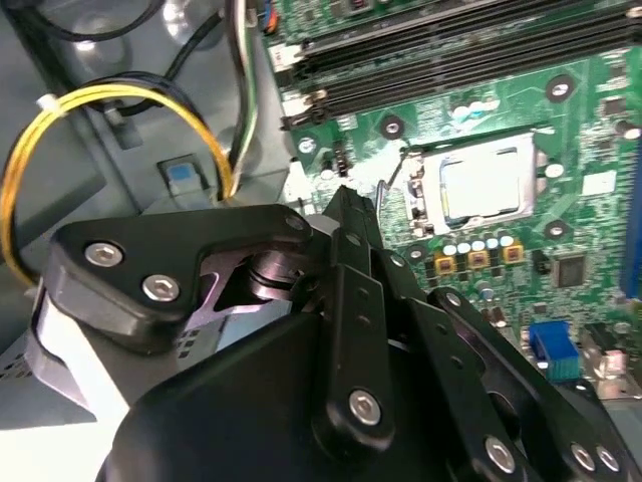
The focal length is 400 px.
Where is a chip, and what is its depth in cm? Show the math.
Position in the image: (569, 270)
Endpoints: (553, 271), (585, 271)
Span in the image = 585 − 553 = 32 px
Physical span ≈ 1.8 cm
Depth = focal length × physical span / span in the image = 400 × 1.8 / 32 = 22.5 cm
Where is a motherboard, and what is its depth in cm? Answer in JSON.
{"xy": [485, 117], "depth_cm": 18.7}
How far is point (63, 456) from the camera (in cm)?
11.0
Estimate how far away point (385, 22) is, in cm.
16.3
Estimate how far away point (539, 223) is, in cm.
21.3
